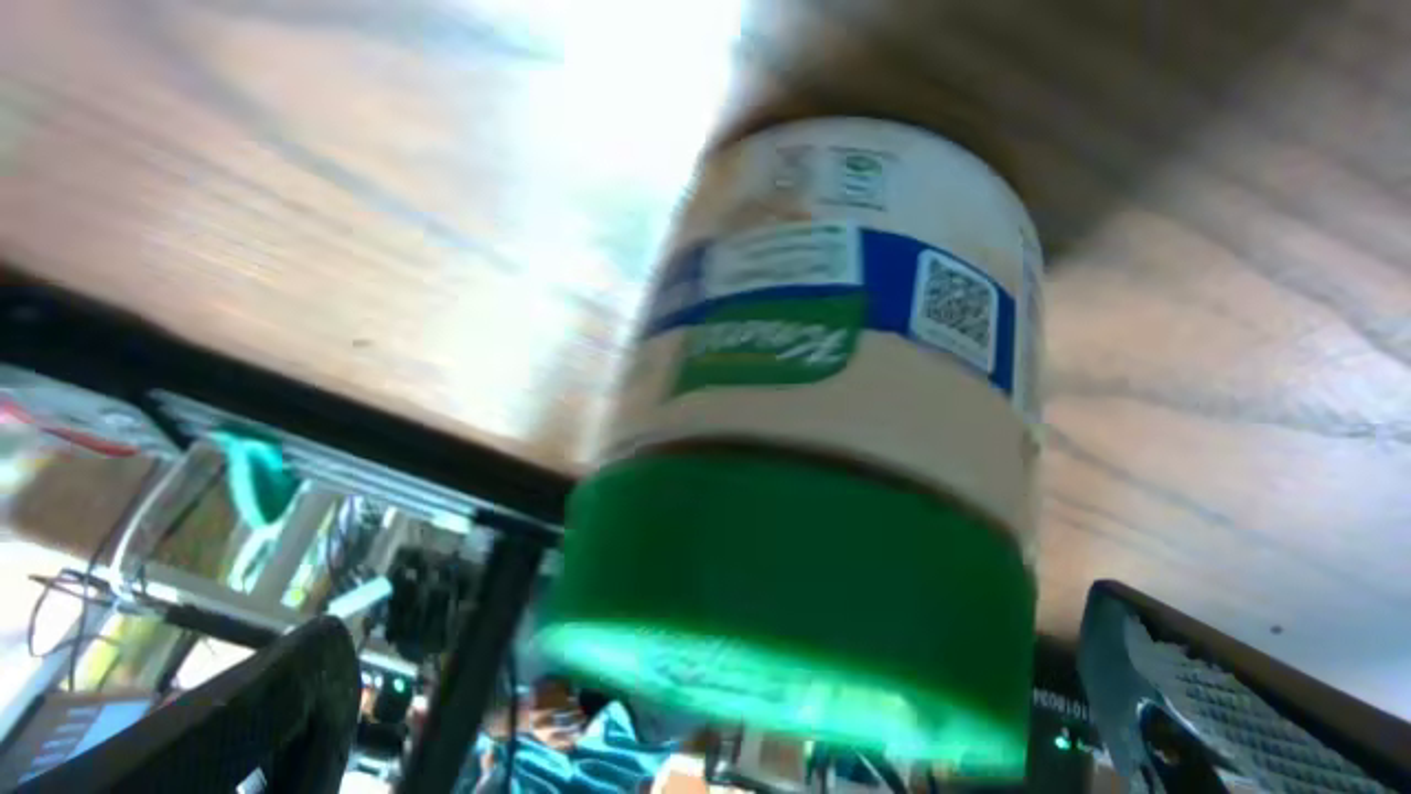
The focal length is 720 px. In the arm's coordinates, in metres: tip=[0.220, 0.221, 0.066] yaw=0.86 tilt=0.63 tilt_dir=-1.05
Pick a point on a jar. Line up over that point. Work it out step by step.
Jar: pixel (827, 398)
Going straight down, the gripper lands at: (697, 656)
Error right in the picture ≈ 0.009 m
Error up in the picture ≈ 0.025 m
Picture right, in the arm's axes = (cos(yaw), sin(yaw)) = (cos(0.86), sin(0.86)) = (0.652, 0.758)
Picture up, in the arm's axes = (-sin(yaw), cos(yaw)) = (-0.758, 0.652)
Move = error right * picture right + error up * picture up = 0.009 * (0.652, 0.758) + 0.025 * (-0.758, 0.652) = (-0.013, 0.023) m
Target = tip + move = (0.220, 0.221) + (-0.013, 0.023) = (0.207, 0.244) m
Length of the move = sqrt((-0.013)^2 + 0.023^2) = 0.026 m
Lined up before the move (within 0.02 m)? 0.026 >= 0.02, so no
